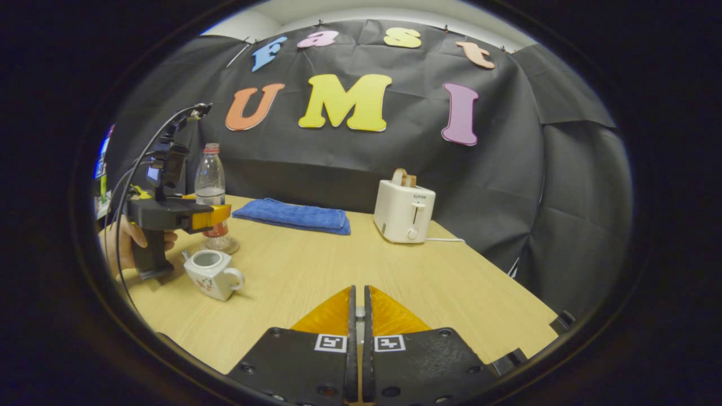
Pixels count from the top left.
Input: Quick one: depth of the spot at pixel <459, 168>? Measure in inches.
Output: 22.6 in
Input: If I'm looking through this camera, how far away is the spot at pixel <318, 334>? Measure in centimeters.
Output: 7.2 cm
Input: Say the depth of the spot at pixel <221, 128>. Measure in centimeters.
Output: 62.5 cm
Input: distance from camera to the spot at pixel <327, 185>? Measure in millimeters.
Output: 679 mm
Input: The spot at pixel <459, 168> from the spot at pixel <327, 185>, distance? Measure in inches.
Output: 19.5 in
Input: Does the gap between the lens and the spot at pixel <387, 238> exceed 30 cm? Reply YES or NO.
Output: YES
